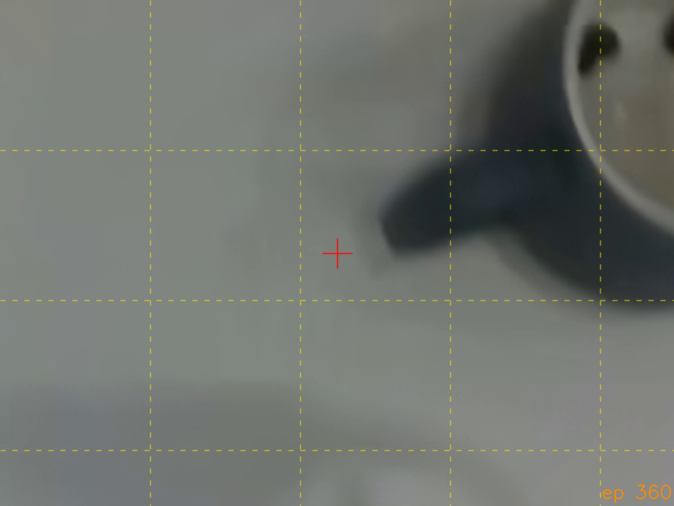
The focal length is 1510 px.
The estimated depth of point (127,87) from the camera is 44.2 cm.
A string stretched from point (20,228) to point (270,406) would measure 8.9 cm.
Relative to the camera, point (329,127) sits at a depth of 44.5 cm.
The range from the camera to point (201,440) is 42.8 cm.
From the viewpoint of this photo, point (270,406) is 43.1 cm away.
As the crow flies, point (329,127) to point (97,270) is 7.9 cm.
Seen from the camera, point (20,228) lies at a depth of 43.4 cm.
